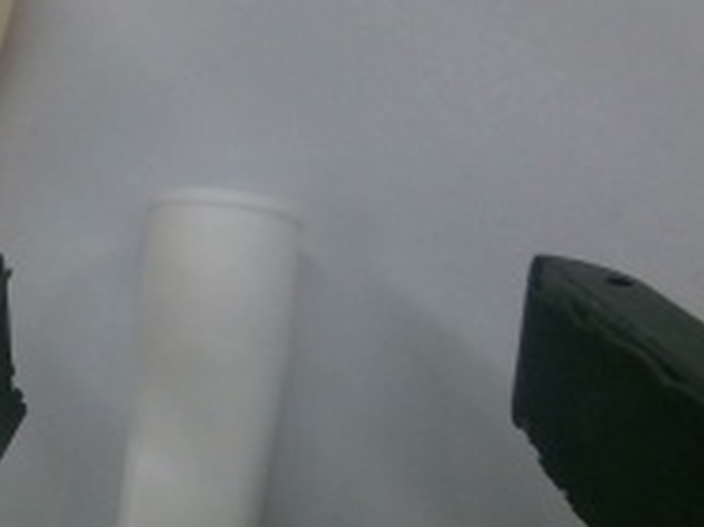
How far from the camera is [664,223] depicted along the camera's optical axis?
0.473 feet

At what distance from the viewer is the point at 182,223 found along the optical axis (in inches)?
4.59

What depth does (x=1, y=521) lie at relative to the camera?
127mm

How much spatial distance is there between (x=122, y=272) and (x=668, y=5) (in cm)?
10.4

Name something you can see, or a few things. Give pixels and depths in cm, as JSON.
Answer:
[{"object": "white tube", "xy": [205, 427], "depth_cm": 11.2}]

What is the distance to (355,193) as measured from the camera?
5.56 inches

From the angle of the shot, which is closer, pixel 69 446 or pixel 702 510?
pixel 702 510

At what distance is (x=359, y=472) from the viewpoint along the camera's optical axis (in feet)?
0.437

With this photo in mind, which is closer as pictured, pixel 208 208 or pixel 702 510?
pixel 702 510

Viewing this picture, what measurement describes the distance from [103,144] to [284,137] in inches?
1.25

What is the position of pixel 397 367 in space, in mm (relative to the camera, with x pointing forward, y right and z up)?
(137, 7, -17)

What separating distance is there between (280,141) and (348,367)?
40 mm

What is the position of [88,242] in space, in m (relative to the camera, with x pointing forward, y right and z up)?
(0.136, -0.045, 0.004)

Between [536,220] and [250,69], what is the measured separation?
0.179 feet

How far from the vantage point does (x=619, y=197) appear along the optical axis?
14.4 cm

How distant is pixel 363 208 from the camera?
0.462 ft

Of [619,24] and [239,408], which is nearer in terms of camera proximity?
[239,408]

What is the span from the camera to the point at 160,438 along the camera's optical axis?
0.368 ft
